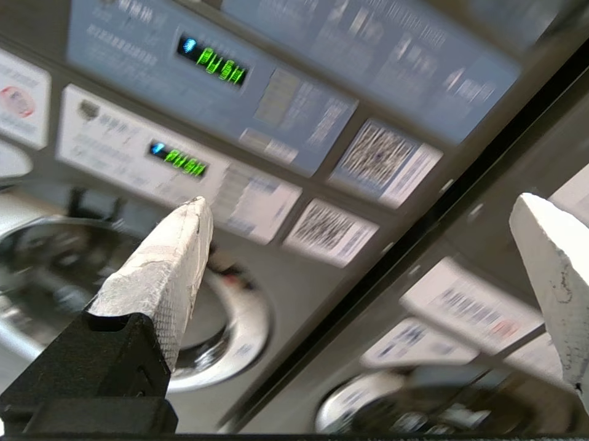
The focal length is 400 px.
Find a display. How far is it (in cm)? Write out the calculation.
Pixel: (220, 66)
Endpoints: (179, 43), (244, 79)
Span in the image = √((244 - 179)² + (79 - 43)²) = 74 px
Real span ≈ 6.8 cm
Distance = focal length · real span / span in the image = 400 · 6.8 / 74 = 36.8 cm
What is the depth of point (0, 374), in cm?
85.9
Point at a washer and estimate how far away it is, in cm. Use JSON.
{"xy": [141, 103], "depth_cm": 42.0}
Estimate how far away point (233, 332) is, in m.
0.715
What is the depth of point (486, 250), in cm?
52.2
